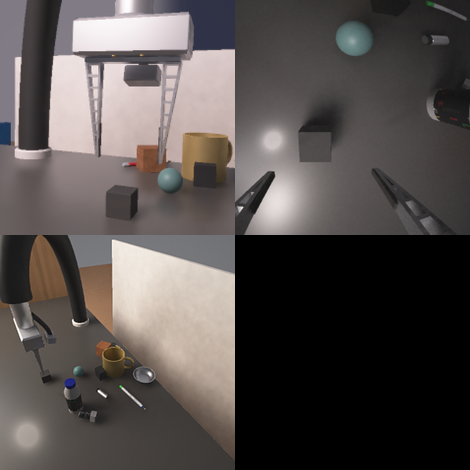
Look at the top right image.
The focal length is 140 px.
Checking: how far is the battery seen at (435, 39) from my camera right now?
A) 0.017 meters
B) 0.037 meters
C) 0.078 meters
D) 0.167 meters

D) 0.167 meters

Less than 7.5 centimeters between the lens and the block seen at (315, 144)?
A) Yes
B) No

B) No

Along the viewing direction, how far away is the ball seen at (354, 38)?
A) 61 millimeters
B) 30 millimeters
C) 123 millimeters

C) 123 millimeters

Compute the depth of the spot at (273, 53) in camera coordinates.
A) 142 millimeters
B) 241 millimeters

A) 142 millimeters

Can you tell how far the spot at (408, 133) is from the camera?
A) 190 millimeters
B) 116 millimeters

A) 190 millimeters

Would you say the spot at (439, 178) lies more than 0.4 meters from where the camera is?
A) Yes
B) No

B) No

